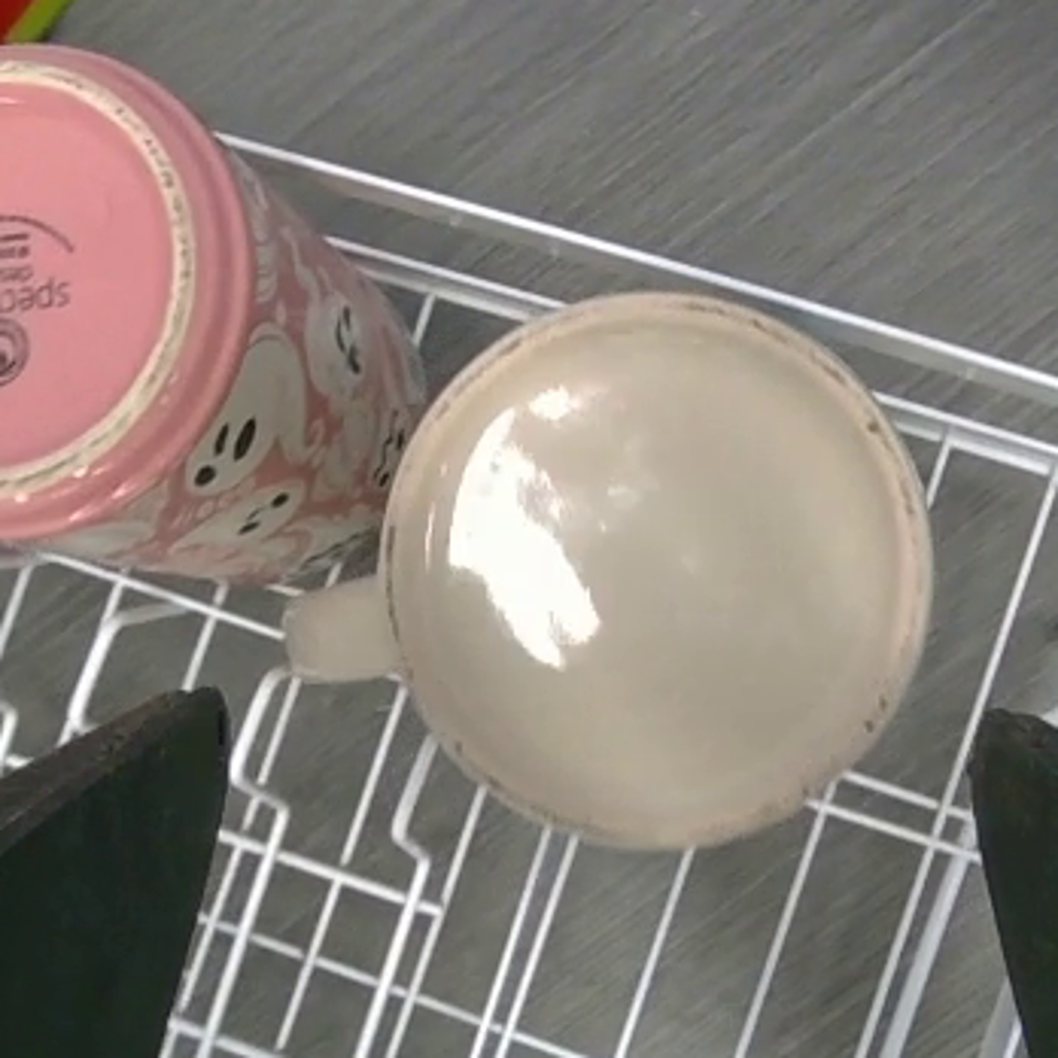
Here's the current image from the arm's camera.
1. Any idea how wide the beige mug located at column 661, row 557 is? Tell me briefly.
About 2.9 inches, judging by the image.
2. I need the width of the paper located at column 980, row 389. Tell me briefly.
I can't tell, because I don't see any paper.
